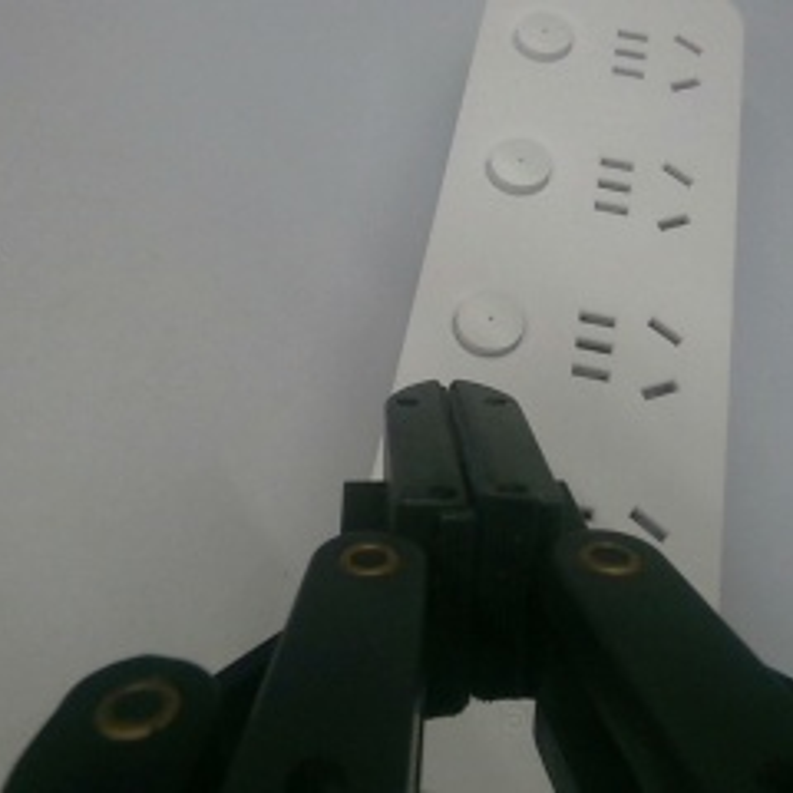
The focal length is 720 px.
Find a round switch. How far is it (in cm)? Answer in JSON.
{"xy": [490, 318], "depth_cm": 14.7}
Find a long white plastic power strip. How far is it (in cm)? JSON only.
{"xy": [576, 282], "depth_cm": 15.2}
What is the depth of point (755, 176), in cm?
20.4
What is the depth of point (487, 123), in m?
0.169
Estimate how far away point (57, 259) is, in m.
0.190
